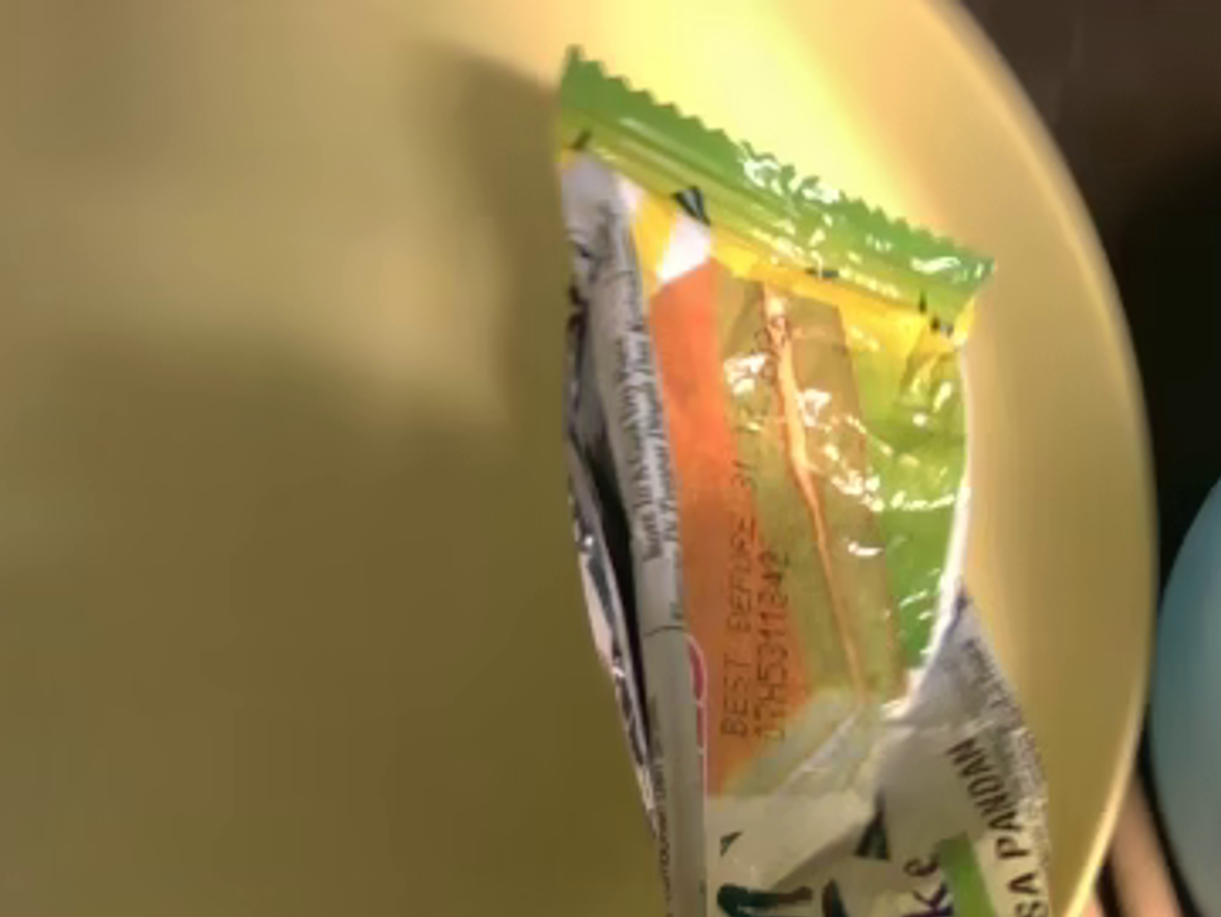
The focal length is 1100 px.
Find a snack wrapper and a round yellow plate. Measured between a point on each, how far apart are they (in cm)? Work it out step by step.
Snack wrapper: pixel (772, 306), depth ~ 12.3 cm
Round yellow plate: pixel (123, 895), depth ~ 12.2 cm
Offset across the image ~ 9.8 cm
Depth offset = 12.3 - 12.2 = 0.1 cm
Straight-line distance = sqrt(offset across the image**2 + depth offset**2) = sqrt(9.8**2 + 0.1**2) = 9.8 cm
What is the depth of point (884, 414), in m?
0.121
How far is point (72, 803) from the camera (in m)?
0.123
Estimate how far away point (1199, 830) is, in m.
0.131
